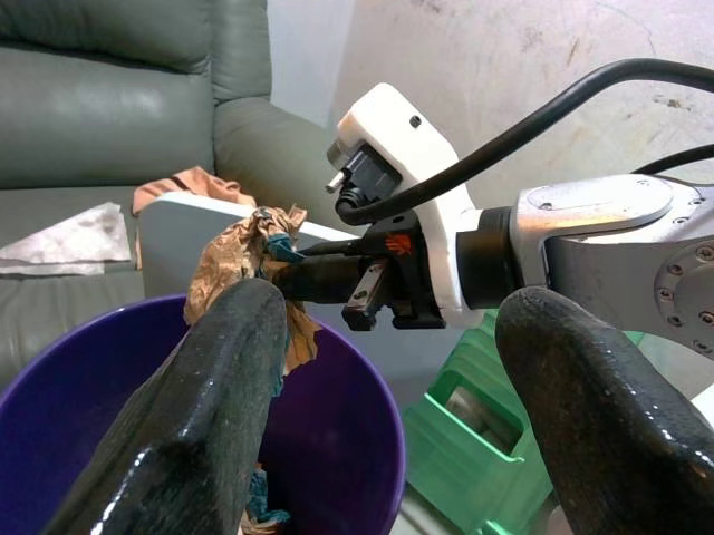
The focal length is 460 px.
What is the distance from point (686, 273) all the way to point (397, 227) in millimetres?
111

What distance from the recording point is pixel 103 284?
62.8cm

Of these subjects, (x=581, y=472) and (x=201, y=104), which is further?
(x=201, y=104)

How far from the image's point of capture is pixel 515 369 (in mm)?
97

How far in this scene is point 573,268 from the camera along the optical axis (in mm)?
177

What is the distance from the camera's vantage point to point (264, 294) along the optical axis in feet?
0.305

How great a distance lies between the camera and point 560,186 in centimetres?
19.2

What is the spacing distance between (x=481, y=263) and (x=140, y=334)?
1.057 feet

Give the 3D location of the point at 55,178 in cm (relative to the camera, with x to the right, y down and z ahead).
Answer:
(-56.6, -15.9, 83.0)

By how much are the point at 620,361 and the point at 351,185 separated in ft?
0.415

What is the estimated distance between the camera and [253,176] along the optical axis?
0.872 meters

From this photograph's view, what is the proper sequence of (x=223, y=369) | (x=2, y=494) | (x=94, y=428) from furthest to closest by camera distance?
(x=94, y=428)
(x=2, y=494)
(x=223, y=369)

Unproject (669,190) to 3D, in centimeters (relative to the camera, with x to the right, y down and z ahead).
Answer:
(11.6, -2.8, 16.8)

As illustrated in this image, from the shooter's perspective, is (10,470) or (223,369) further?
(10,470)

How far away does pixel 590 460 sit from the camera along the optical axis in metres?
0.068

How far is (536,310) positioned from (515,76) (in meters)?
0.994

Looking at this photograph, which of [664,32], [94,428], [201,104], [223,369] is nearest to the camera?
[223,369]

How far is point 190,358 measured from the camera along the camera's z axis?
6.7 cm

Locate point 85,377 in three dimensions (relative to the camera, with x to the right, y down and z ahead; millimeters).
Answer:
(-220, 90, 358)

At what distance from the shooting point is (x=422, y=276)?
0.680ft

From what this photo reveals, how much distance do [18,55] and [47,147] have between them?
17.0cm

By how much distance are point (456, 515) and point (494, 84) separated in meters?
0.882

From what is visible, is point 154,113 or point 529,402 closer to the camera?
point 529,402
